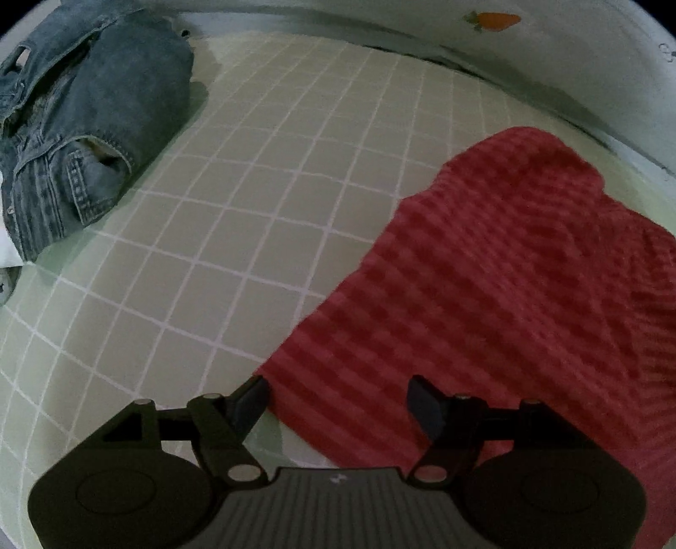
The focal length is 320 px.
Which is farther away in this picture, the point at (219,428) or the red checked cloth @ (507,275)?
the red checked cloth @ (507,275)
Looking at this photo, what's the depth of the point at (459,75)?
33.7 cm
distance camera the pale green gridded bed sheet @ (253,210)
20.3 cm
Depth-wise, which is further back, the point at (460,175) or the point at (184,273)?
the point at (460,175)
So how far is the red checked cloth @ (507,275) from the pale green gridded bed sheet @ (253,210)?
17.8 cm
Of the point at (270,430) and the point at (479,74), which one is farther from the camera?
the point at (479,74)
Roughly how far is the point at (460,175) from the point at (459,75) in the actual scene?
24.2 cm
